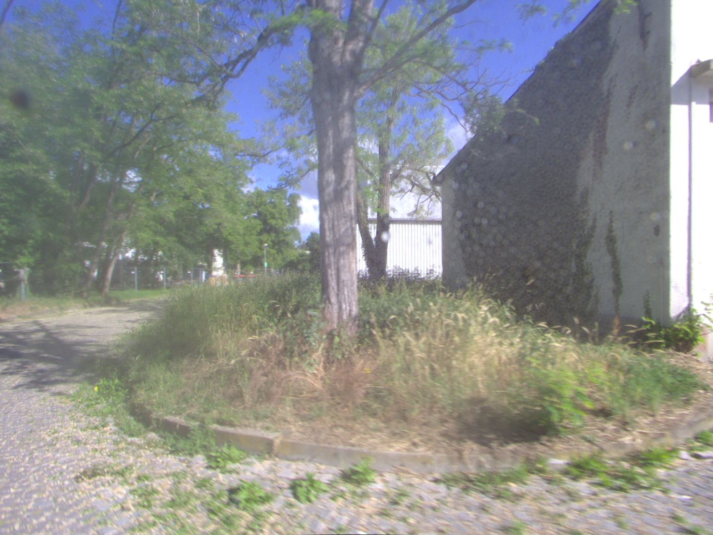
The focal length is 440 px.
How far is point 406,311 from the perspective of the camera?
493 centimetres

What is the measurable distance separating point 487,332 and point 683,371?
2.44 m

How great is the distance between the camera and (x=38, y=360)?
26.4 feet

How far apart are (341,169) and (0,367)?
22.7 ft

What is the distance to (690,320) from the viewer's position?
609cm

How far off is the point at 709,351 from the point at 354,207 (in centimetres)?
531

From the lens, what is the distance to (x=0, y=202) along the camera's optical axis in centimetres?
1722

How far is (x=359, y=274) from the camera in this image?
5.61 m

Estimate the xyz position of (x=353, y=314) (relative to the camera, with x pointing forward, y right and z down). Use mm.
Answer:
(5423, -43, 563)

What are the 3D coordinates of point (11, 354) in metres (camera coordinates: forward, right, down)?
(8.55, -6.83, 1.65)

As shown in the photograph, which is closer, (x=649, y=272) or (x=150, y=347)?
(x=649, y=272)

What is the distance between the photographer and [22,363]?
780 centimetres

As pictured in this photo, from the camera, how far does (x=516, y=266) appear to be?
32.5 ft

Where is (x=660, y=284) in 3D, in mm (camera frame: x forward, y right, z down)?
(6288, 4340, 238)

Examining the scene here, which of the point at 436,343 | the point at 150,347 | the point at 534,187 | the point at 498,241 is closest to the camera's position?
the point at 436,343

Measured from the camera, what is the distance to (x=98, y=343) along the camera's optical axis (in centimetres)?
1006

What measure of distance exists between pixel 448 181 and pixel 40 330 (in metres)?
13.4

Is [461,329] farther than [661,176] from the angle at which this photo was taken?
No

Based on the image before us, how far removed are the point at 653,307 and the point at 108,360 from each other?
28.9 ft

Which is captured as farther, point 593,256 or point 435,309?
point 593,256

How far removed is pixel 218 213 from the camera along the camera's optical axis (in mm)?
38368

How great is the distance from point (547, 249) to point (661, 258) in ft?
8.73

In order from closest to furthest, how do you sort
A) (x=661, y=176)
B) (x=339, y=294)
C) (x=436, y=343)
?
1. (x=436, y=343)
2. (x=339, y=294)
3. (x=661, y=176)
